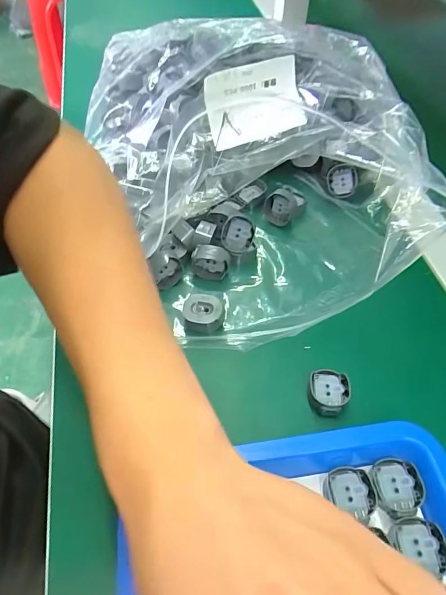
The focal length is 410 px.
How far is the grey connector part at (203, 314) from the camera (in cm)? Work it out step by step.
Endpoints: (181, 314), (224, 314)
Physical size ≈ 3.1 cm
Size in the image = 224 - 181 = 43 px
Distance = focal length * physical size / size in the image = 410 * 3.1 / 43 = 29.6 cm
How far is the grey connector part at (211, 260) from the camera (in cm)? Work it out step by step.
Endpoints: (190, 261), (230, 261)
Physical size ≈ 3.1 cm
Size in the image = 230 - 190 = 40 px
Distance = focal length * physical size / size in the image = 410 * 3.1 / 40 = 31.8 cm
